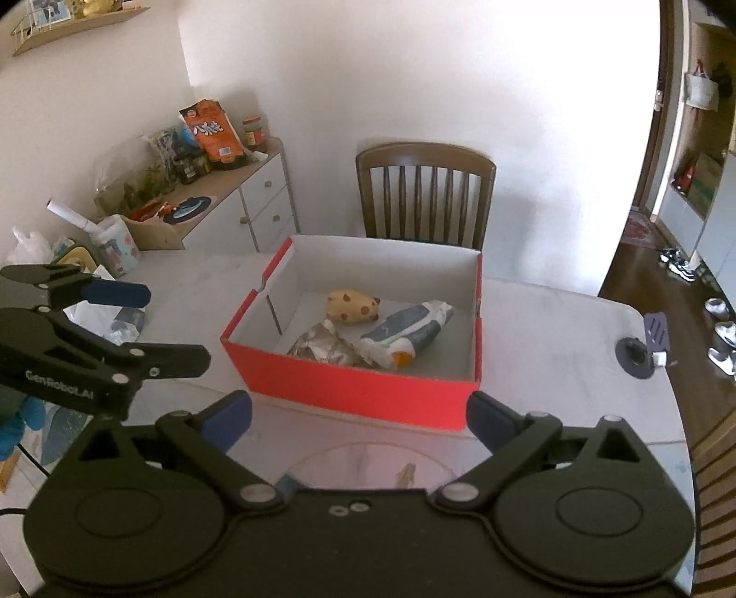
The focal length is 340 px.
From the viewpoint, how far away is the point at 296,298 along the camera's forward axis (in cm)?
54.0

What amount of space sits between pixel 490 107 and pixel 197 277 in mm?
950

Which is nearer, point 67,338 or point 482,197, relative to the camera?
point 67,338

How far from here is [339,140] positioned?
1070 millimetres

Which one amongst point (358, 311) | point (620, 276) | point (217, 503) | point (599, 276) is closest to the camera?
point (217, 503)

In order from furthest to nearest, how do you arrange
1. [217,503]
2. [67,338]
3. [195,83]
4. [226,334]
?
[195,83] > [226,334] > [67,338] > [217,503]

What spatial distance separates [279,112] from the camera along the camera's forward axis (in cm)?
102.7

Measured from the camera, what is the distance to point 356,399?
1.205 feet

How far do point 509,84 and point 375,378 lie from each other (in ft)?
3.23

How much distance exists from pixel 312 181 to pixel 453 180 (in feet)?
1.71

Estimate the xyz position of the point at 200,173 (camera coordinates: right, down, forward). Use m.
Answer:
(-0.537, -0.473, 0.994)

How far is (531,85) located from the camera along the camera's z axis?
76.6cm

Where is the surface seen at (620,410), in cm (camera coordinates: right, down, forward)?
(35.6, 13.1, 35.6)

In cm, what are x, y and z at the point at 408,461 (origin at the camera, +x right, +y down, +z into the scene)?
(5.3, 16.5, 35.7)

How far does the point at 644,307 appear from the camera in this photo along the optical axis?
1483mm

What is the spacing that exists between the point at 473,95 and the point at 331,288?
796mm

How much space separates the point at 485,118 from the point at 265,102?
2.454ft

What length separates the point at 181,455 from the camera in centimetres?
6.8

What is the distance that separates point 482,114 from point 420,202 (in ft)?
1.26

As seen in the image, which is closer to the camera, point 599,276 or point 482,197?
point 482,197

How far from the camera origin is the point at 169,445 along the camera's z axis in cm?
7.1

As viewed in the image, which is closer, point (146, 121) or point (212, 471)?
point (212, 471)

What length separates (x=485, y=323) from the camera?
1.607ft
